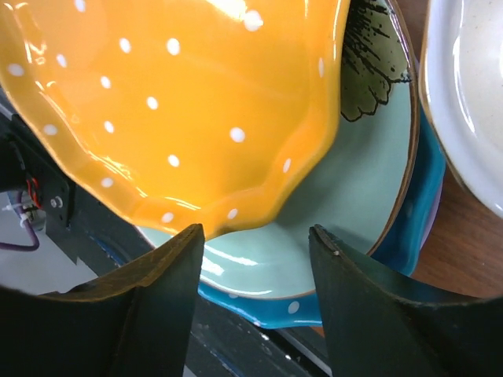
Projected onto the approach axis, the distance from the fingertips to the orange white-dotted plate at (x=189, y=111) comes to 4.9 centimeters.
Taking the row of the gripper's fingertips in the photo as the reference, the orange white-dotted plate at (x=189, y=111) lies above it.
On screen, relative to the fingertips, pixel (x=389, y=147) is higher.
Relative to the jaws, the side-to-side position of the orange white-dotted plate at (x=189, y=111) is 3.3 centimeters left.
